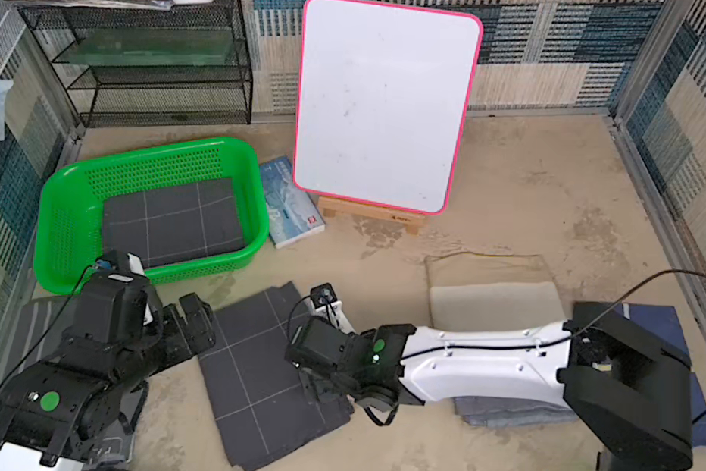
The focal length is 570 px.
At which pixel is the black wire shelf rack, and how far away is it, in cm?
(185, 62), 95.3 cm
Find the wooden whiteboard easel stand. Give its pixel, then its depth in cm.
(413, 222), 99.9 cm
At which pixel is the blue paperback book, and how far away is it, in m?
(295, 217), 1.046 m
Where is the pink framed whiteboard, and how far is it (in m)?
(357, 109), 0.956 m
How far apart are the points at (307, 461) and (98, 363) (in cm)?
42.0
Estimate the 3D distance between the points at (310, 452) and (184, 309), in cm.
31.5
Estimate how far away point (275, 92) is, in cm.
121.6
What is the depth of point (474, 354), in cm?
54.7
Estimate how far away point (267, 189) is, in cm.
108.8
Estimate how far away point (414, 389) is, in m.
0.589
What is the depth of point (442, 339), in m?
0.583
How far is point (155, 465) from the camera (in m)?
0.808
